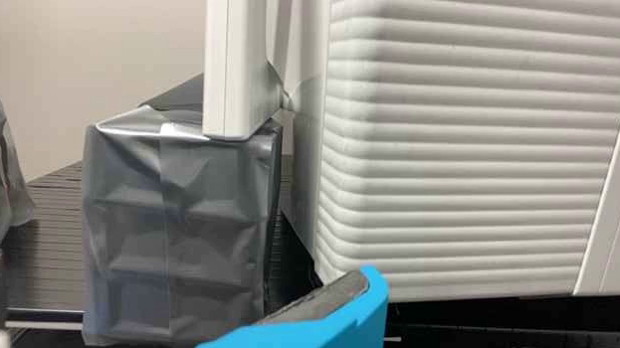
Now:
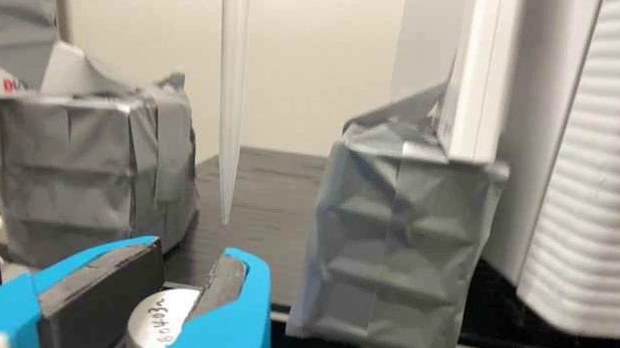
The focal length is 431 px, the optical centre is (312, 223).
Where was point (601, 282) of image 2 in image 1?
[364, 250]
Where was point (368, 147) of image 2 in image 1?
[123, 130]
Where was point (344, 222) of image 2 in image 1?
[116, 215]
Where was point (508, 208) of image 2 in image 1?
[307, 185]
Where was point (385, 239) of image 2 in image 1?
[163, 229]
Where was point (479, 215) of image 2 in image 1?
[252, 194]
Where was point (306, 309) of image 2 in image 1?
[98, 315]
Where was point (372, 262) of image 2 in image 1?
[157, 256]
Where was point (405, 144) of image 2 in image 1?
[165, 125]
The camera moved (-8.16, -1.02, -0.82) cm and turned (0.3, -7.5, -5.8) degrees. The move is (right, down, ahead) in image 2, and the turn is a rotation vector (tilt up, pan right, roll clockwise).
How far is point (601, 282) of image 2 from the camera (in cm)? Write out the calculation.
In image 1: (364, 250)
Lens distortion: small
With the camera's turn undone = (364, 250) rotated by (-0.3, 7.5, 5.8) degrees = (419, 261)
Disparity in x = 419 - 601 = -182 px
Pixels from centre = 419 - 312 = 107 px
Depth = (focal length × move right - pixels from centre × move ahead) / disparity = (431 × (-8.16) - 107 × (-0.82)) / (-182) = (-3516.96 - (-87.74)) / (-182) = -3429.22 / (-182) = 18.8 cm
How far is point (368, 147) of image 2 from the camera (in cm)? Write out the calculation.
In image 1: (123, 130)
Lens distortion: small
With the camera's turn undone = (123, 130) rotated by (-0.3, 7.5, 5.8) degrees = (197, 122)
Disparity in x = 197 - 368 = -171 px
Pixels from centre = 197 - 312 = -115 px
Depth = (focal length × move right - pixels from centre × move ahead) / disparity = (431 × (-8.16) - (-115) × (-0.82)) / (-171) = (-3516.96 - 94.3) / (-171) = -3611.26 / (-171) = 21.1 cm
